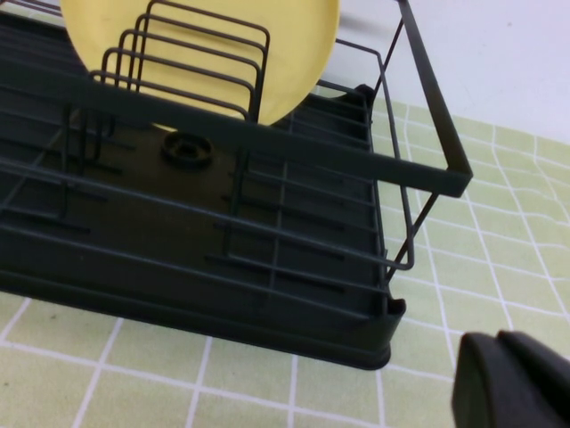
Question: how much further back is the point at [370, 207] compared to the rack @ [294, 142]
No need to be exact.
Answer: approximately 8 inches

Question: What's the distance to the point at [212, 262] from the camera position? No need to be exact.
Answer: approximately 14 inches

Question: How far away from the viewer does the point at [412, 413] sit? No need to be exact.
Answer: approximately 13 inches

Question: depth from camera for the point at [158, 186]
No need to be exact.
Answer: approximately 16 inches

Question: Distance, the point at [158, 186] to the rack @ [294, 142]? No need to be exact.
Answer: approximately 7 inches

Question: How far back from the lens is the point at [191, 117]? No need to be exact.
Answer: approximately 9 inches

